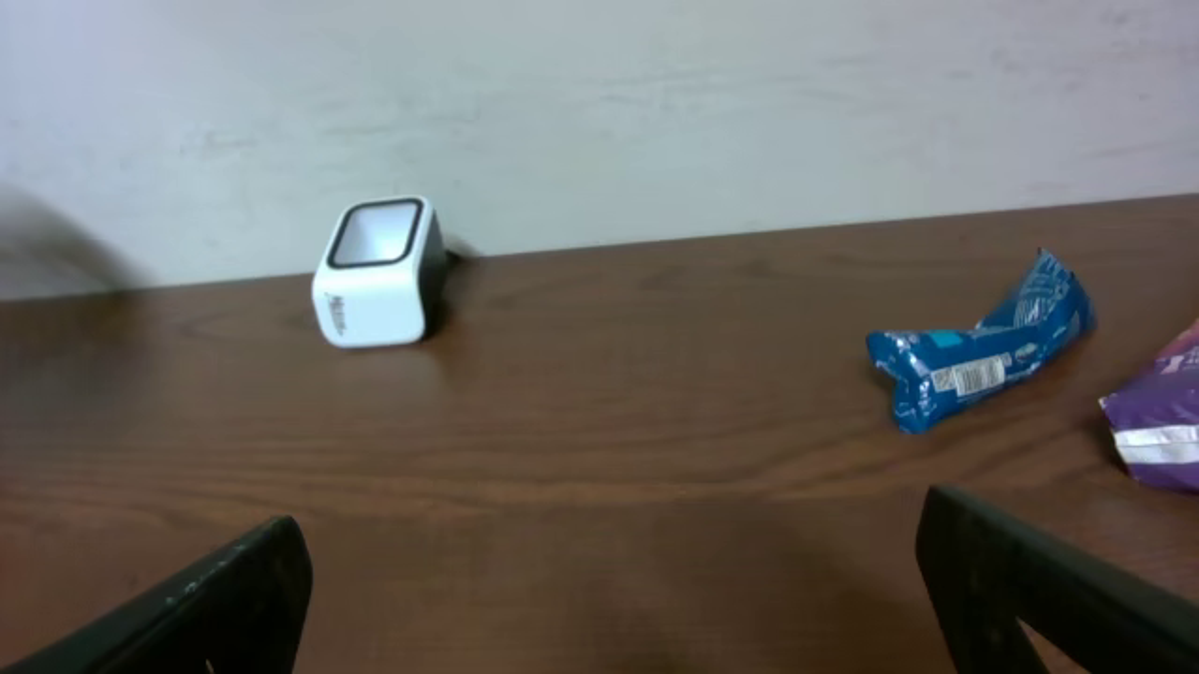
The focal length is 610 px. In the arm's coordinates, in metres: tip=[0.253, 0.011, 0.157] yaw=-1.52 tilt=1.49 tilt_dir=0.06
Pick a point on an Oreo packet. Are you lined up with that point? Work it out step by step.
Oreo packet: at (1151, 410)
Going straight down, the gripper lands: below the picture
Gap right in the picture ≈ 0.249 m
Gap up in the picture ≈ 0.167 m
Picture right, in the arm's axes = (cos(yaw), sin(yaw)) = (cos(-1.52), sin(-1.52)) = (0.051, -0.999)
Picture up, in the arm's axes = (-sin(yaw), cos(yaw)) = (0.999, 0.051)
Move = gap right × picture right + gap up × picture up = 0.249 × (0.051, -0.999) + 0.167 × (0.999, 0.051) = (0.180, -0.240) m
Goal = tip + move = (0.253, 0.011) + (0.180, -0.240) = (0.433, -0.229) m
Distance to move = √(0.180² + (-0.240)²) = 0.300 m
Lined up (within 0.02 m)? 0.300 ≥ 0.02, so no
